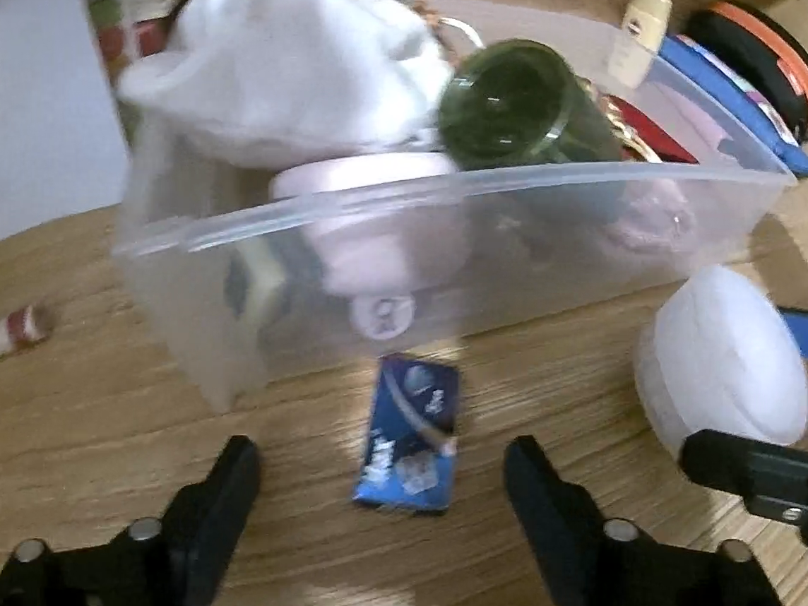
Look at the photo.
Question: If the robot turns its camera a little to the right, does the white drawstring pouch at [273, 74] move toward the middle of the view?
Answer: no

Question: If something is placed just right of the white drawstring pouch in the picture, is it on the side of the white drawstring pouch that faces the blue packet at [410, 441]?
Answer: yes

